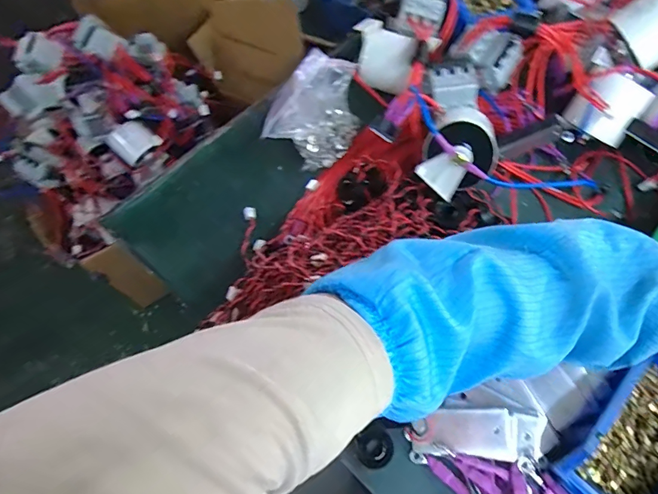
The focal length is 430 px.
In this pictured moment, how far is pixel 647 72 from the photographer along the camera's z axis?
18.17 inches

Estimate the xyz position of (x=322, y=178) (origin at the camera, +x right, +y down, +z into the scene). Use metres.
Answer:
(-0.004, -0.088, 0.562)

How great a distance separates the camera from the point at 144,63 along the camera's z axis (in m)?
1.108

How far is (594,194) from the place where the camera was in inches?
19.95

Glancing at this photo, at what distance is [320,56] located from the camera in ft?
1.578

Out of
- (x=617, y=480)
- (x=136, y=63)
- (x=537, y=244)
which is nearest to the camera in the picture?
(x=537, y=244)

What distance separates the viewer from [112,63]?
1.008 metres

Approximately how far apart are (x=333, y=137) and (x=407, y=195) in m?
0.134

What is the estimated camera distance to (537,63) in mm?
525

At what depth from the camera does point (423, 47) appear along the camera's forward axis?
0.542 metres

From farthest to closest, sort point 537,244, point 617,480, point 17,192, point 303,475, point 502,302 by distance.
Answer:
point 17,192, point 617,480, point 537,244, point 502,302, point 303,475

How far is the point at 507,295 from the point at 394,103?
0.306 metres

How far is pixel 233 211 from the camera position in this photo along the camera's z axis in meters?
0.564

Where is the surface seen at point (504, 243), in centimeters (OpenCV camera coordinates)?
(13.5, -0.3, 31.1)

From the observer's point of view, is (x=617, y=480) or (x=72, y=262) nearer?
(x=617, y=480)

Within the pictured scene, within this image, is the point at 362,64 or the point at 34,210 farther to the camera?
the point at 34,210

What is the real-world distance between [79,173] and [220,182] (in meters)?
0.747

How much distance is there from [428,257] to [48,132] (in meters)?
1.146

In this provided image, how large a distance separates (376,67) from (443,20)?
0.123 metres

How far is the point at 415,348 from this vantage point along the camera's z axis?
235mm

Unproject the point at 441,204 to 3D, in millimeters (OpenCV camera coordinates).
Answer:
(132, -50, 483)

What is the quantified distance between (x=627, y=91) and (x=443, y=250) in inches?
15.35

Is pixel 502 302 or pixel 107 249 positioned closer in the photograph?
pixel 502 302
